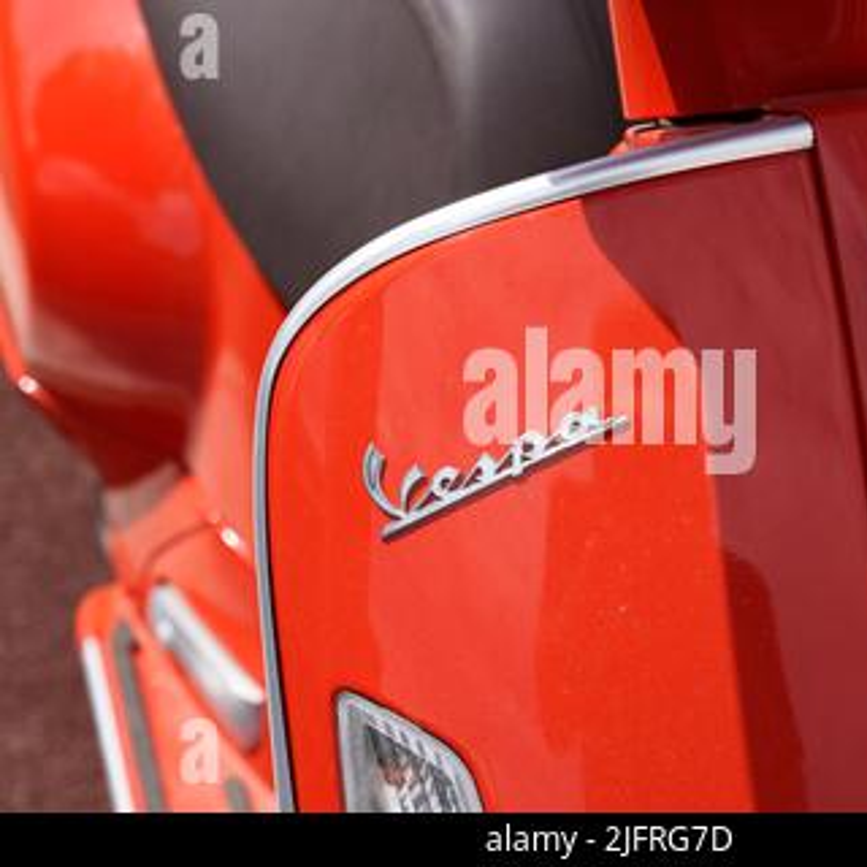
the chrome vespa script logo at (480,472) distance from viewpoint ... 4 feet
